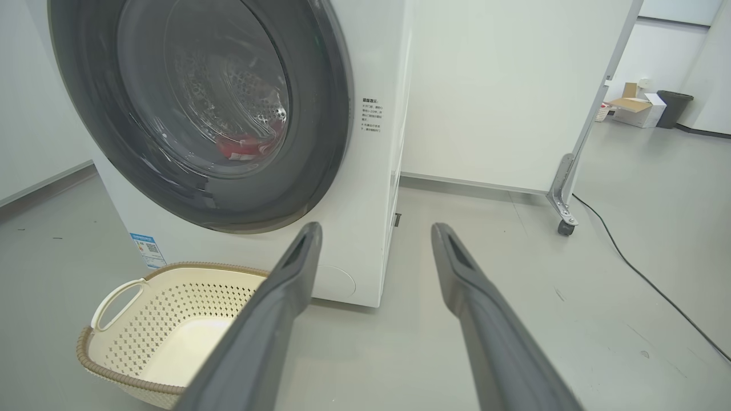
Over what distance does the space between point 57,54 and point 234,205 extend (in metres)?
0.31

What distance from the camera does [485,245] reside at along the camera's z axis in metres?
0.84

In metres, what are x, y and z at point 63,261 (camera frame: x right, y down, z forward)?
(-0.777, 0.150, 0.689)

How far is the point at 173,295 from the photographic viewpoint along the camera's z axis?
0.53m

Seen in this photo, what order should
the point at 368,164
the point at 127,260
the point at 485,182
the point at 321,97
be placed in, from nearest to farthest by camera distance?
the point at 321,97
the point at 368,164
the point at 127,260
the point at 485,182

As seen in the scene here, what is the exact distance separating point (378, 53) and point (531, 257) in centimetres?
74.2

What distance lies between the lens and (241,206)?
45.3 centimetres

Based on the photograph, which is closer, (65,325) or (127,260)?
(65,325)

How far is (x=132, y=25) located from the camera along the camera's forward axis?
385 mm

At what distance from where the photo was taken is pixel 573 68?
0.76 meters

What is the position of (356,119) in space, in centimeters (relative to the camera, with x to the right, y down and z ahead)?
(-1.2, -11.3, 38.0)

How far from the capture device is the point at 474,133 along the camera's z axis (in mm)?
931

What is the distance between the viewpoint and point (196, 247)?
1.889 feet

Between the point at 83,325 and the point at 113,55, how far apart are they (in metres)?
0.53

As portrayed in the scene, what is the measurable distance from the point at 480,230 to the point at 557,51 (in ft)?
1.79

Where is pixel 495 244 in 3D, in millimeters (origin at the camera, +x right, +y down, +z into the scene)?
(393, 123, 845)

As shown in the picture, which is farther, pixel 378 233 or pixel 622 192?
pixel 622 192

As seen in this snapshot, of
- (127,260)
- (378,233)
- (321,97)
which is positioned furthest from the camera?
(127,260)

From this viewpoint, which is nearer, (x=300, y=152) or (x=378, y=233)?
(x=300, y=152)

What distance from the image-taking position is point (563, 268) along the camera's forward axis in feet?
2.54

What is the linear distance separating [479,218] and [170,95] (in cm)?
90.1

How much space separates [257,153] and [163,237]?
283mm

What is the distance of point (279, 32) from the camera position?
0.33 meters
